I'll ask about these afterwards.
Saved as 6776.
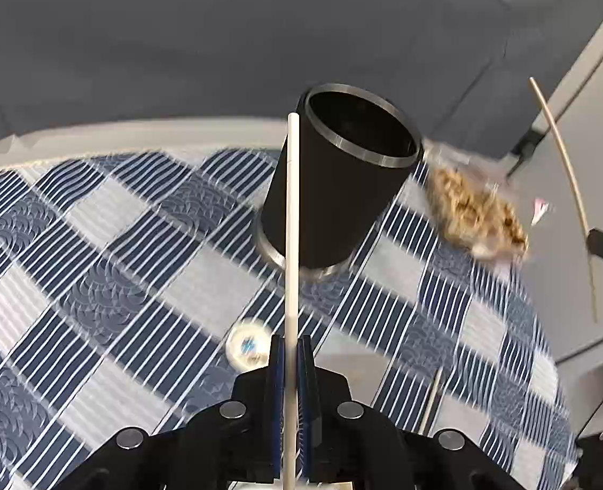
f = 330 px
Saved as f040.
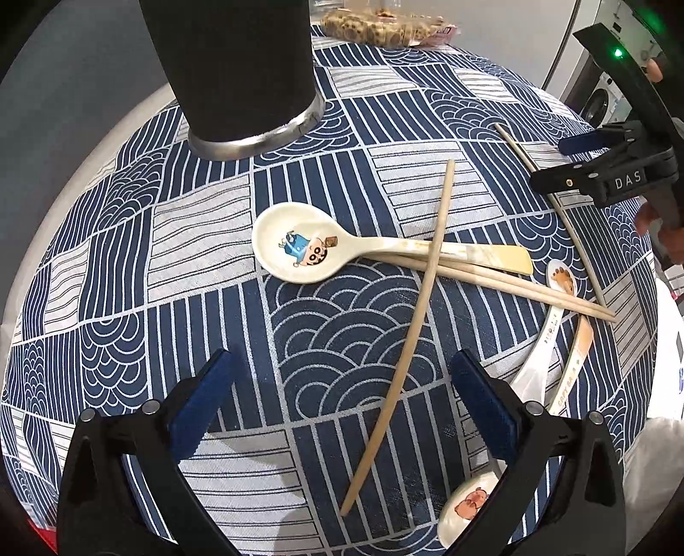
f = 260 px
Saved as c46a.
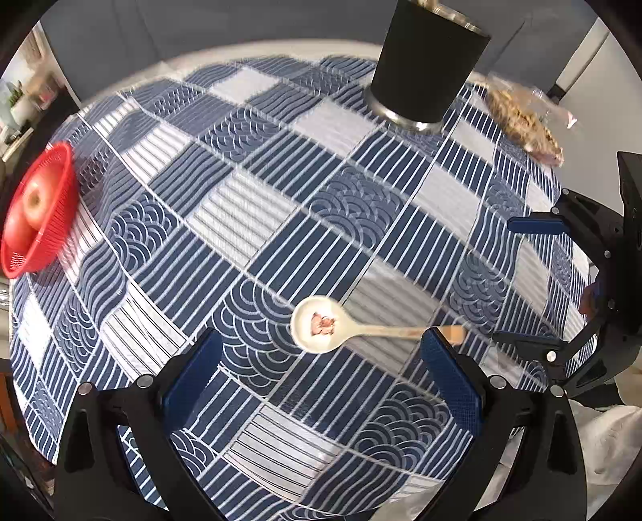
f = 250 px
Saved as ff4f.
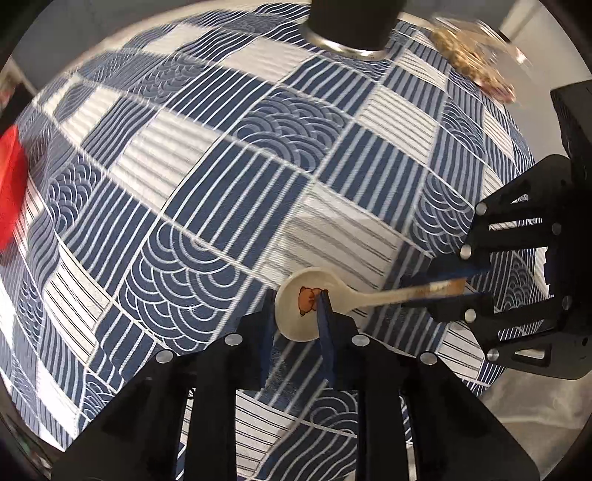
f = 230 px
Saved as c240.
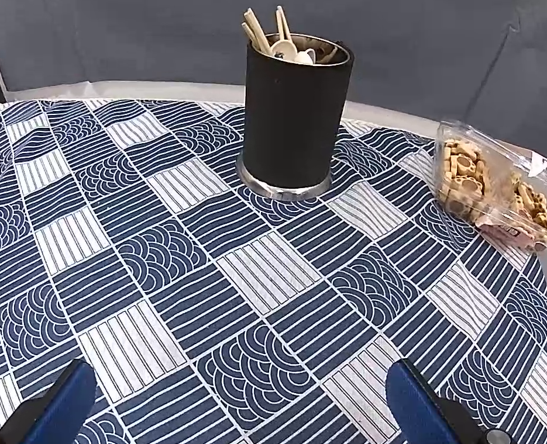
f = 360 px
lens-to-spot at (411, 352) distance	29.2 cm
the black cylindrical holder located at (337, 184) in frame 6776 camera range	23.7 cm
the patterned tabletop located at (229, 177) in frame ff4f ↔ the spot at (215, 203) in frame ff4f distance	2.1 cm
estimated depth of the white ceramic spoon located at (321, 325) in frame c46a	18.2 cm
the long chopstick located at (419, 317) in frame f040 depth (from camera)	11.5 cm
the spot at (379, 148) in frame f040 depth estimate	16.1 cm
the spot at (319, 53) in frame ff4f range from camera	19.4 cm
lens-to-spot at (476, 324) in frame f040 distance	11.8 cm
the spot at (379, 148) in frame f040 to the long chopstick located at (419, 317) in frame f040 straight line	11.4 cm
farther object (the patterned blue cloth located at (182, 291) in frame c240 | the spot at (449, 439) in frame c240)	the patterned blue cloth located at (182, 291) in frame c240
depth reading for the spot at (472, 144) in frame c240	47.4 cm
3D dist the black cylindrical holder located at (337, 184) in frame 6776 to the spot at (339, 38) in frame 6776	25.1 cm
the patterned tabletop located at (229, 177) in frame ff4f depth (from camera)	15.4 cm
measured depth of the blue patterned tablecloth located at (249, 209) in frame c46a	20.7 cm
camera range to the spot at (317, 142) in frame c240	36.7 cm
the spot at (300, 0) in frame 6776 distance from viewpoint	30.3 cm
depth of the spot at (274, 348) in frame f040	11.5 cm
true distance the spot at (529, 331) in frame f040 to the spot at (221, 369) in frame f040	15.4 cm
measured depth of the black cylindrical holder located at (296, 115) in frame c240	33.7 cm
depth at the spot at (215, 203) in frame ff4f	15.0 cm
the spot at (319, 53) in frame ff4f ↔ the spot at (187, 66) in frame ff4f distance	14.9 cm
